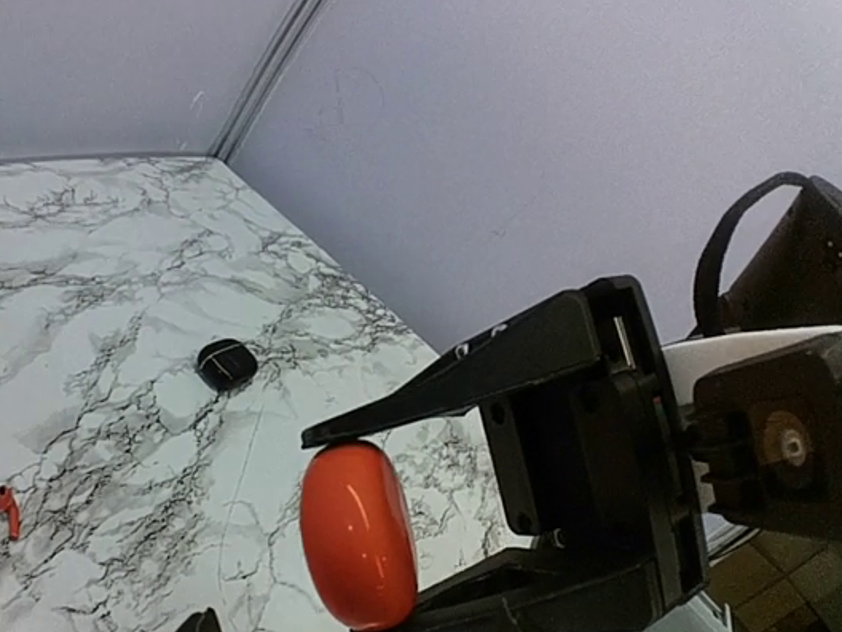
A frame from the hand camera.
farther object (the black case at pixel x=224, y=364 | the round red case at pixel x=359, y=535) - The black case.
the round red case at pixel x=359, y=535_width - 26 millimetres.
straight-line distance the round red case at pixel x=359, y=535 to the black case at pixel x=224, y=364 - 360 millimetres.
